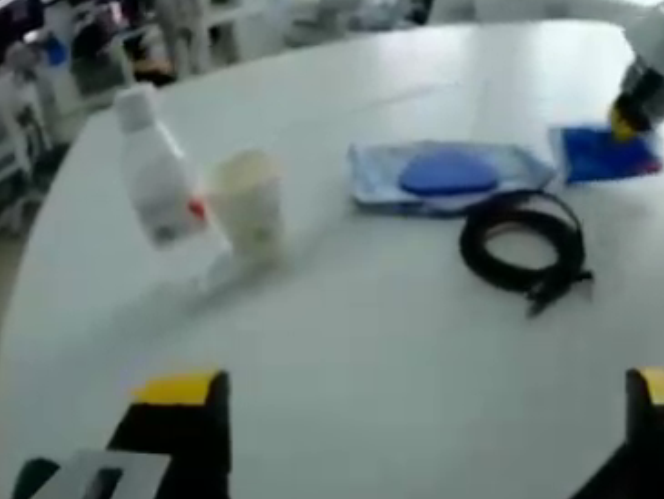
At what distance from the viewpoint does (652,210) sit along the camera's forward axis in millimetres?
308

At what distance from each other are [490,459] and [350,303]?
156mm

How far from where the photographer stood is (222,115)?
682mm

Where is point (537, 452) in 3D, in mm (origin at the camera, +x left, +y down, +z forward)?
(-111, 123, 180)

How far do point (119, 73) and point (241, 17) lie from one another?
1.087m

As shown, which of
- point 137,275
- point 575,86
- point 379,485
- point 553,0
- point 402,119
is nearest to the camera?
point 379,485

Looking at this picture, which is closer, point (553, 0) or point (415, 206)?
point (415, 206)

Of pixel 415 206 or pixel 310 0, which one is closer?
pixel 415 206

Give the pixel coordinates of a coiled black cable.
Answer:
(523, 243)

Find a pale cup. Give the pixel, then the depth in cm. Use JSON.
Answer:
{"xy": [250, 206], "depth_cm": 30.2}

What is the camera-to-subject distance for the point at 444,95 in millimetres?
620

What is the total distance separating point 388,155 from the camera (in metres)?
0.433

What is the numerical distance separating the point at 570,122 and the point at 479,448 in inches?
20.24

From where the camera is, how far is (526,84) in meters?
0.636

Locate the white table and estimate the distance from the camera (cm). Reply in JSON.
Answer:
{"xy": [372, 385], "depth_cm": 24.1}

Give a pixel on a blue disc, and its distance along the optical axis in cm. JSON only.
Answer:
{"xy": [446, 173], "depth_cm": 39.5}

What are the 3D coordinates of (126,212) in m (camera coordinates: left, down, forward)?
(0.280, -0.042, 0.465)

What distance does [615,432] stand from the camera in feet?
0.558

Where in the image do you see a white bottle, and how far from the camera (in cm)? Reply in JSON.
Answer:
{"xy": [159, 170], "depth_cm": 25.6}

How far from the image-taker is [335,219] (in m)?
0.383

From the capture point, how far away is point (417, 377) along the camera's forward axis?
0.239 m

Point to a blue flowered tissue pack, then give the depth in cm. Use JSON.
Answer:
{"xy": [608, 153], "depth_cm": 34.3}

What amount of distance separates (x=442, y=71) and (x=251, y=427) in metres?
0.760
